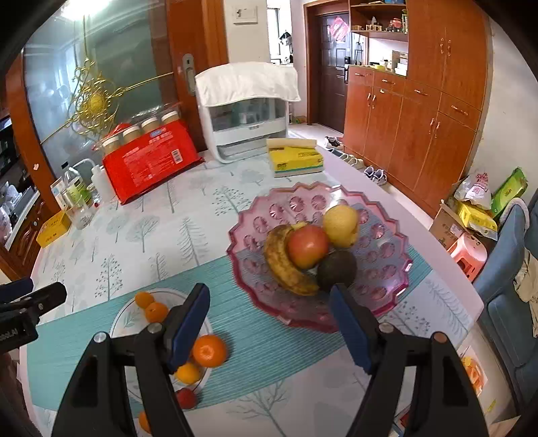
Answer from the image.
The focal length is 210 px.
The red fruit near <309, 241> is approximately 0.06 m in width.
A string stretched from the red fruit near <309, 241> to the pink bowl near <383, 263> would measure 0.13 m.
